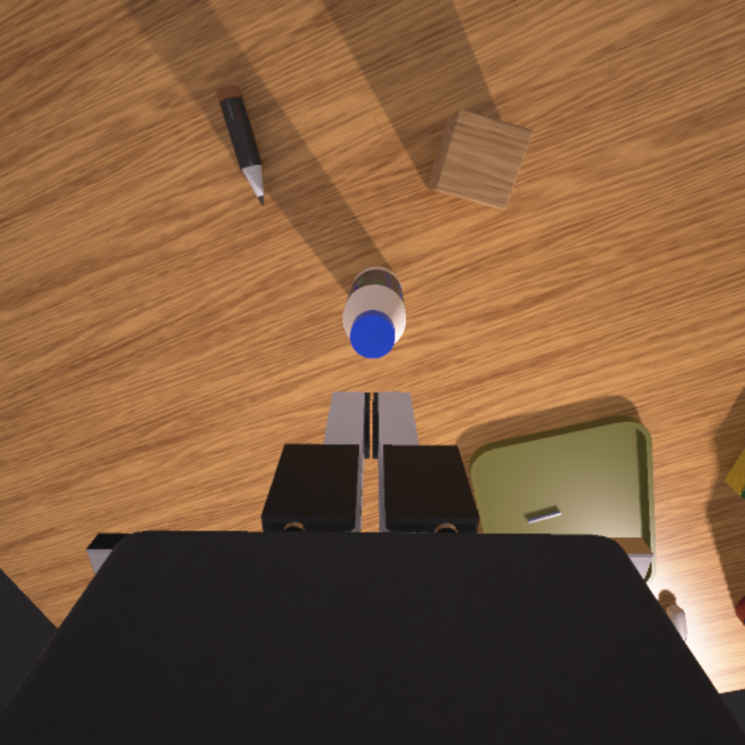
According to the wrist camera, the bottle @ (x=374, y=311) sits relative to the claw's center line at 4 mm up.
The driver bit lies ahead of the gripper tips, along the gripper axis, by 231 mm.
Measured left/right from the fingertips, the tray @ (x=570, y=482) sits 216 mm to the right.
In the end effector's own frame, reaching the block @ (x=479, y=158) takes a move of 74 mm to the right, 97 mm up and 182 mm forward.
